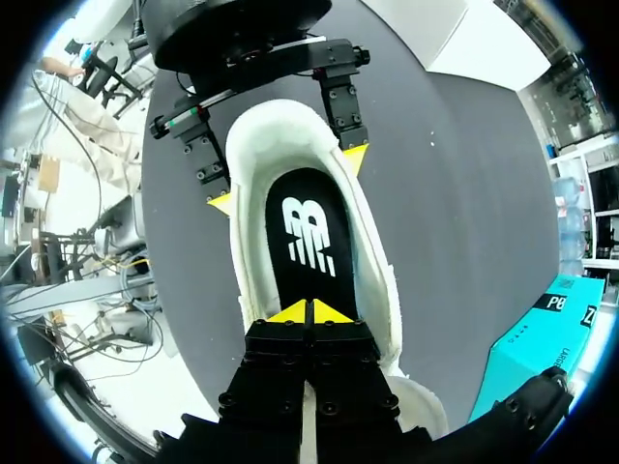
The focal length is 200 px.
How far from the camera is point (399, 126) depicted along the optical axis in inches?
7.34

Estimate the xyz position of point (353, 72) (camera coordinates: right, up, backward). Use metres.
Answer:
(0.026, 0.097, -0.099)

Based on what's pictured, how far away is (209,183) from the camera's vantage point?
0.408 feet

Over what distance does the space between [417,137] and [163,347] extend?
3.386ft

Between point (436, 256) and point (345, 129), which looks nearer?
point (345, 129)

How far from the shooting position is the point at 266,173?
11.6 centimetres

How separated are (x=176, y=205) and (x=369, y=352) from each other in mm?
221

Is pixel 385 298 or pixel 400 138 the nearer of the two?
pixel 385 298

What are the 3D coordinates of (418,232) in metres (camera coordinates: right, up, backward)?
(0.105, -0.004, -0.181)

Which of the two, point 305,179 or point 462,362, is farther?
point 462,362

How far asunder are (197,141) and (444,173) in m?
0.230

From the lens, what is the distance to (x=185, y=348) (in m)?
0.182

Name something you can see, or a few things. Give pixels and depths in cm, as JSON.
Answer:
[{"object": "shoe", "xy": [291, 116], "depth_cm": 7.3}, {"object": "black insole", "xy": [309, 233], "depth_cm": 12.9}]

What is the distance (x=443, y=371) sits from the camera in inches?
6.80

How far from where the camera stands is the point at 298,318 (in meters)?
0.092

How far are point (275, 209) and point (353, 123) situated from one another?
0.080m

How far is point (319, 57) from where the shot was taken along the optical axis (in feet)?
0.283

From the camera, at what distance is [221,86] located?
92 millimetres
